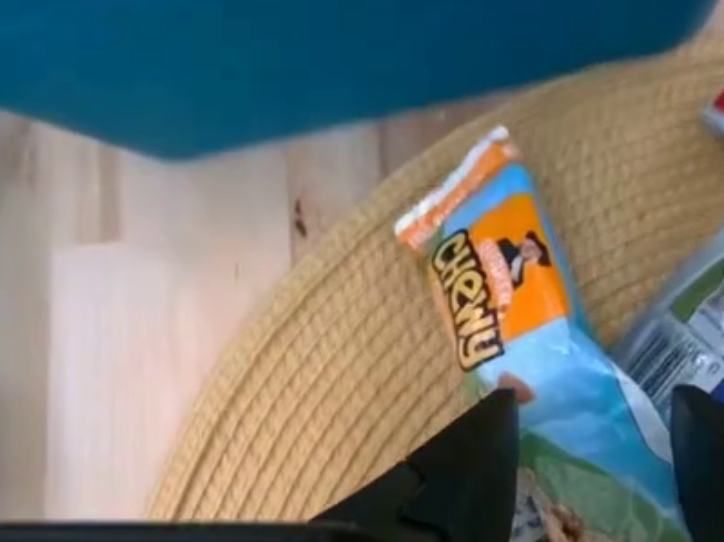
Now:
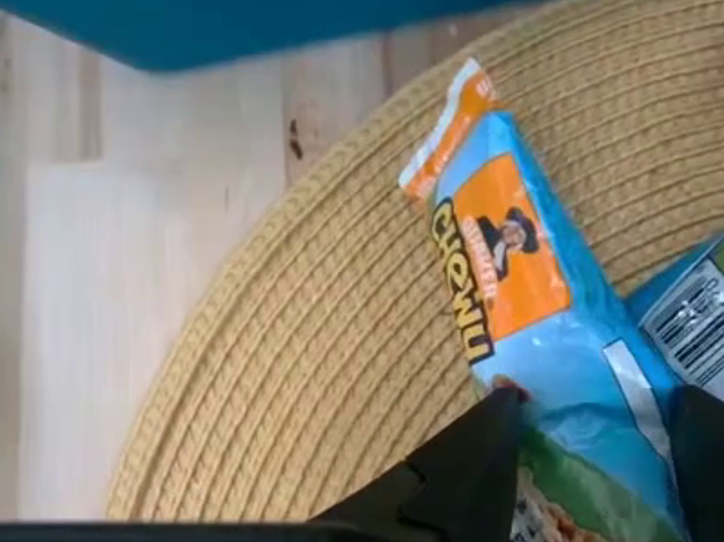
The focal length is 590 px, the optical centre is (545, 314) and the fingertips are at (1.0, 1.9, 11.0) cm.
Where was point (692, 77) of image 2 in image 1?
[660, 154]
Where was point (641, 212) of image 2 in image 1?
[617, 282]
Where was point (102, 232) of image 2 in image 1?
[121, 309]
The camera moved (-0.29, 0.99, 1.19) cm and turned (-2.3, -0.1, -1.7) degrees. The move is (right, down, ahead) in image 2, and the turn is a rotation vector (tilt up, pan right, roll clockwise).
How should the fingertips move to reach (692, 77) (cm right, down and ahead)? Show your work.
Match in image 1: (660, 154)
Lens distortion: small
Corrected for the turn = (660, 154) rotated by (2.3, 0.1, 1.7) degrees = (668, 132)
Shift in y = 132 − 77 = 55 px
Pixels from centre = 132 − 314 = -182 px
Depth = (focal length × move down − pixels from centre × move ahead) ÷ shift = (590 × 0.99 − (-182) × 1.19) ÷ 55 = (584.1 − (-216.58)) ÷ 55 = 800.68 ÷ 55 = 14.6 cm
Right of the camera = (x − centre x) × depth ÷ focal length = (692 − 545) × 14.6 ÷ 590 = 3.6 cm
Down from the camera = (y − centre y) × depth ÷ focal length = (77 − 314) × 14.6 ÷ 590 = -5.9 cm
Offset = (right, down, depth) − fingertips = (3.6, -5.9, 14.6) − (1.0, 1.9, 11.0) = (2.6, -7.8, 3.6) cm
Between the fingers? no
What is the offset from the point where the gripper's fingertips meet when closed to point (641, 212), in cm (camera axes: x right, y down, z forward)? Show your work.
Match in image 1: (617, 282)
Lens distortion: small
Corrected for the turn = (617, 282) rotated by (2.3, 0.1, 1.7) degrees = (620, 260)
Shift in y = 260 − 212 = 48 px
Pixels from centre = 260 − 314 = -54 px
Depth = (focal length × move down − pixels from centre × move ahead) ÷ shift = (590 × 0.99 − (-54) × 1.19) ÷ 48 = (584.1 − (-64.26)) ÷ 48 = 648.36 ÷ 48 = 13.5 cm
Right of the camera = (x − centre x) × depth ÷ focal length = (641 − 545) × 13.5 ÷ 590 = 2.2 cm
Down from the camera = (y − centre y) × depth ÷ focal length = (212 − 314) × 13.5 ÷ 590 = -2.3 cm
Offset = (right, down, depth) − fingertips = (2.2, -2.3, 13.5) − (1.0, 1.9, 11.0) = (1.2, -4.2, 2.5) cm
Between the fingers? no
